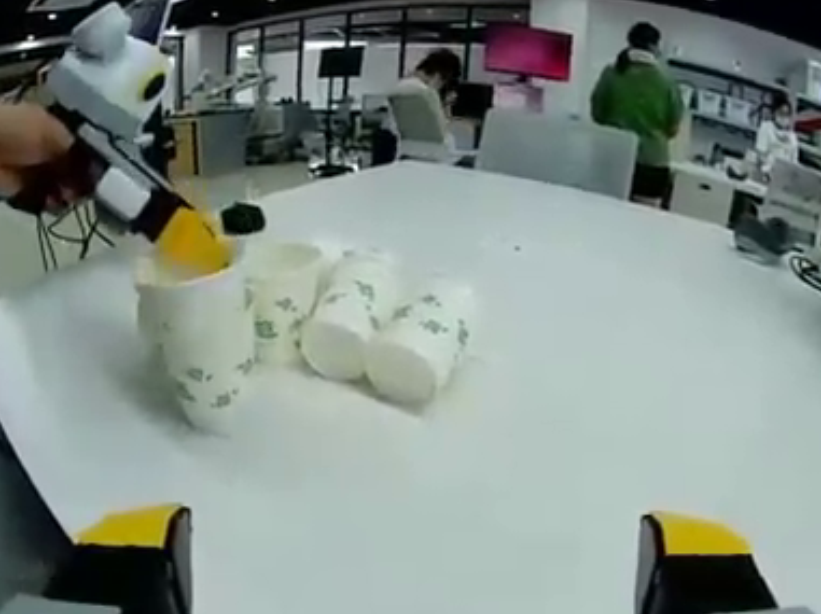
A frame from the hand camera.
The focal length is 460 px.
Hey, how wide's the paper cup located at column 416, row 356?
5.4 cm
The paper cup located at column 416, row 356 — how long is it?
10.2 cm
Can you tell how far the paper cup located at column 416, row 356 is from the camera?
28.8 cm
